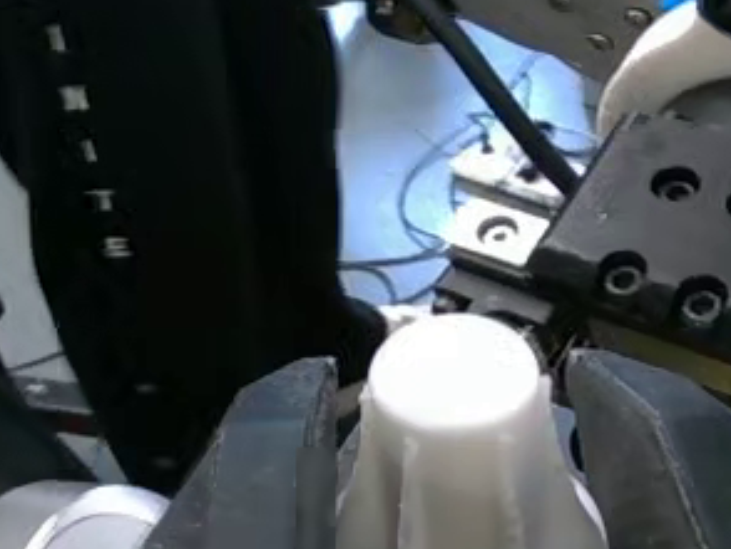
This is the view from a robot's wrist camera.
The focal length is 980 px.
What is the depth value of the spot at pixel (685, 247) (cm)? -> 12.1 cm.
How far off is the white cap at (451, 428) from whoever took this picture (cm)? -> 7.5 cm, roughly.
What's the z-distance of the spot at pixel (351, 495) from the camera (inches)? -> I'd say 3.4 in.
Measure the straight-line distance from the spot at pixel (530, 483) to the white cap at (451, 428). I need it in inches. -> It's about 0.3 in.
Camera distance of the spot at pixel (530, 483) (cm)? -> Roughly 7.7 cm.
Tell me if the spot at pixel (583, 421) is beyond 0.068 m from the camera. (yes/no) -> yes
